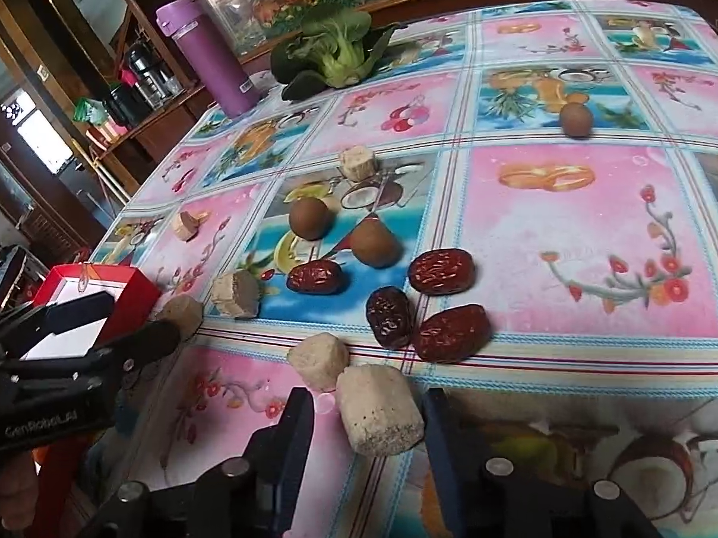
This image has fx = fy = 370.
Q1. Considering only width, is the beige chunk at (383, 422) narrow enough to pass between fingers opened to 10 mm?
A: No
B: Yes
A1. A

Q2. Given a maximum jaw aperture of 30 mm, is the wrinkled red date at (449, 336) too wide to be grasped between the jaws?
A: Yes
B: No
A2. B

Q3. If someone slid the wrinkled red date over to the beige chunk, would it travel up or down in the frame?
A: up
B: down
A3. B

